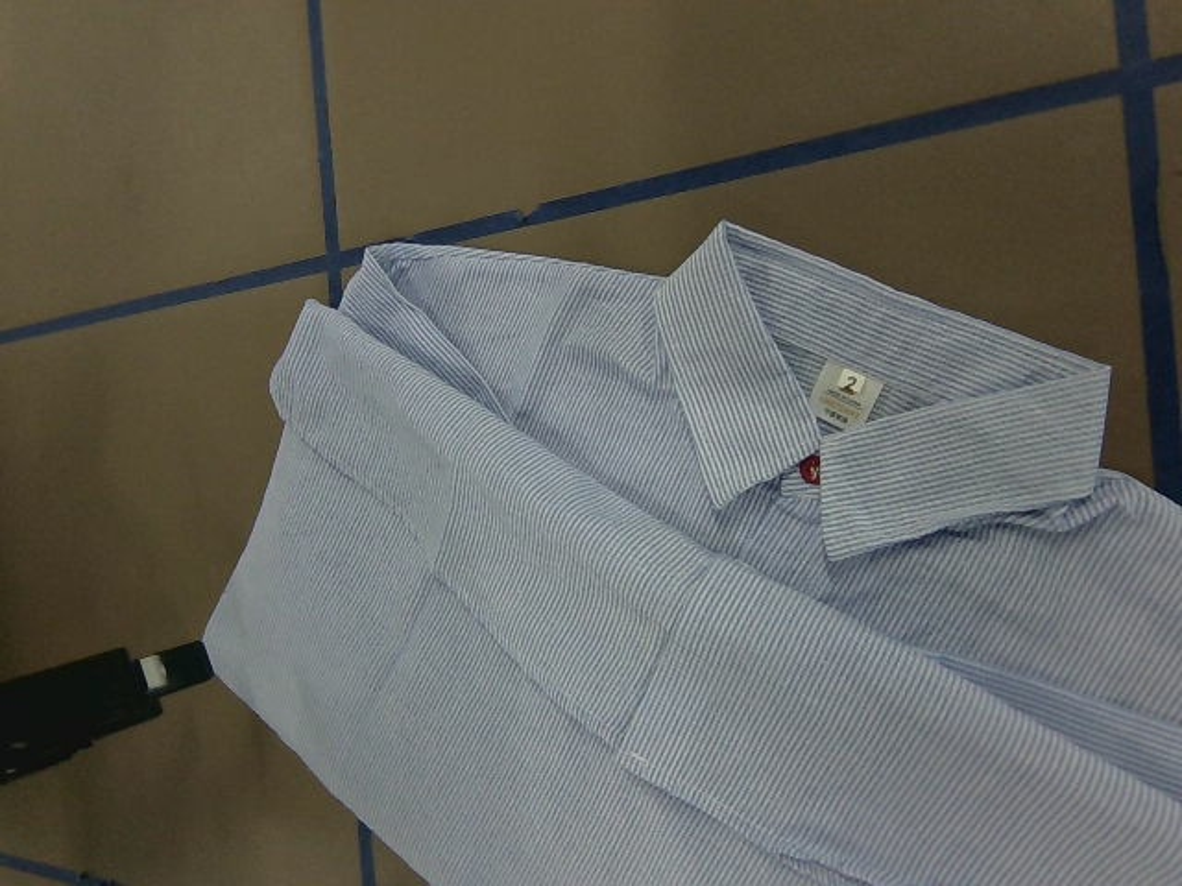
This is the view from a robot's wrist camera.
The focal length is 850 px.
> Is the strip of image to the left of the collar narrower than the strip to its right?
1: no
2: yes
1
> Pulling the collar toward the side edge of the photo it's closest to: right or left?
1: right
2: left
1
